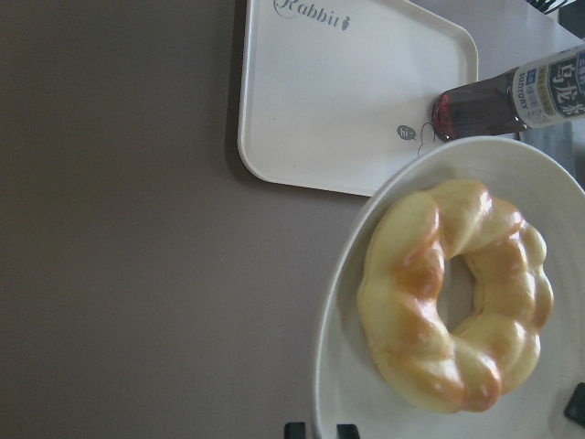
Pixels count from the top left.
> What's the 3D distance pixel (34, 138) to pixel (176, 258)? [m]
Looks like 0.131 metres.
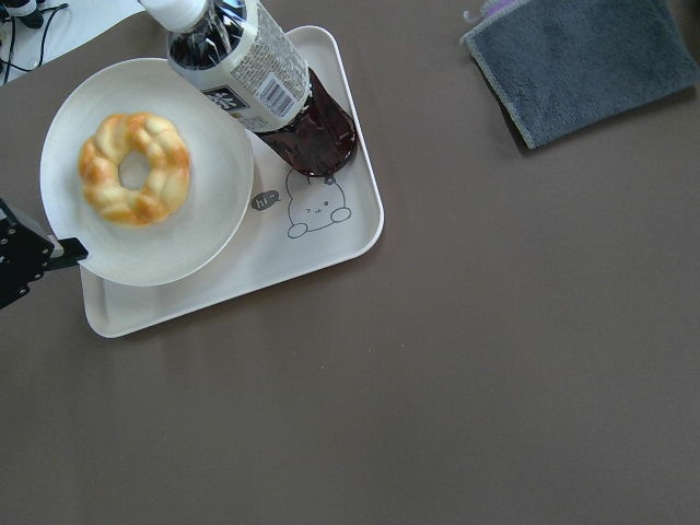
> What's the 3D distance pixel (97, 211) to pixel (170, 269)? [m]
Looks like 0.087 metres.
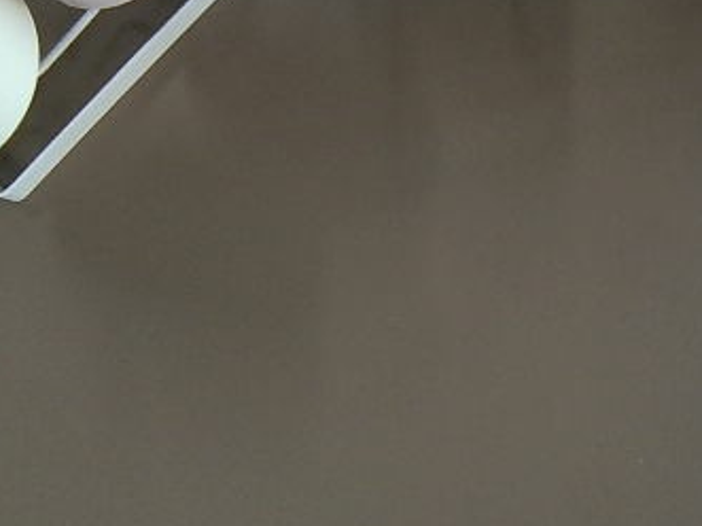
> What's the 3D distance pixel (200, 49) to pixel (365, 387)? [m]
Looks like 0.153 metres.
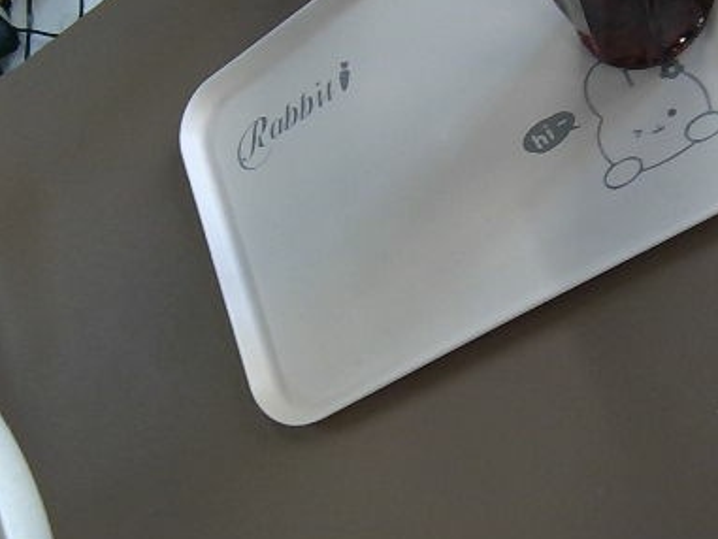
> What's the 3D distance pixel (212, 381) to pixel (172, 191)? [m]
Looks like 0.125 metres.
